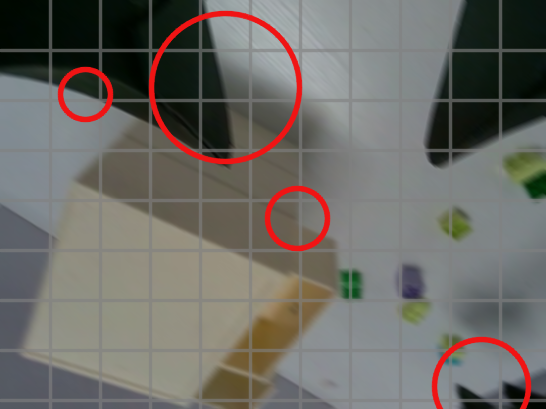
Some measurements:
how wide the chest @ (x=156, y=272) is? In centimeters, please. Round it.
22 cm
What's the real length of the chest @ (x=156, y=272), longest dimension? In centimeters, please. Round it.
32 cm
